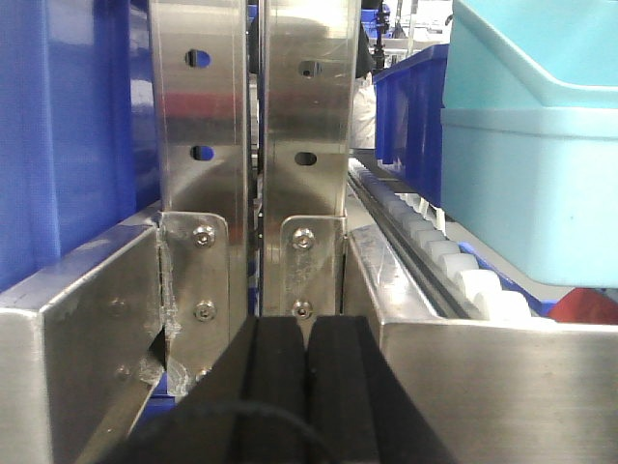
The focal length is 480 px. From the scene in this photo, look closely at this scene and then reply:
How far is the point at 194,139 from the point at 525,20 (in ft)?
1.37

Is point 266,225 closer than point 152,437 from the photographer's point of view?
No

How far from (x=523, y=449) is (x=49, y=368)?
6.43 inches

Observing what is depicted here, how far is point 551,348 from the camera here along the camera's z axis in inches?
6.31

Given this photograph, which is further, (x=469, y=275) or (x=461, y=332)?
(x=469, y=275)

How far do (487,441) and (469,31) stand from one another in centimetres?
31.4

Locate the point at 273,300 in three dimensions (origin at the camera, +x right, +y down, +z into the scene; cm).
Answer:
(-1.4, 5.1, 27.6)

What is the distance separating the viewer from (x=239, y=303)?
0.985 ft

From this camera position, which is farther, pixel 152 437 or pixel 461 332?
pixel 461 332

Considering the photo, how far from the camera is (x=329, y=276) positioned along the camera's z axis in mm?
296

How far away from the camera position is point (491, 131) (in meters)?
0.34

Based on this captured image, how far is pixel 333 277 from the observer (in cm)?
29.9

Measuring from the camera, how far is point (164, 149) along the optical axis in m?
0.24

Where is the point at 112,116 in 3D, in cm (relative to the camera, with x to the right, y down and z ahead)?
(-11.1, -5.6, 28.7)

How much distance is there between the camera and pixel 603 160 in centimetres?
25.5

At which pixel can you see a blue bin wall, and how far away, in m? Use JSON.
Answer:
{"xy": [58, 127], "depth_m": 0.217}

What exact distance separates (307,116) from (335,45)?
0.05 metres

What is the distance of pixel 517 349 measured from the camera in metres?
0.16
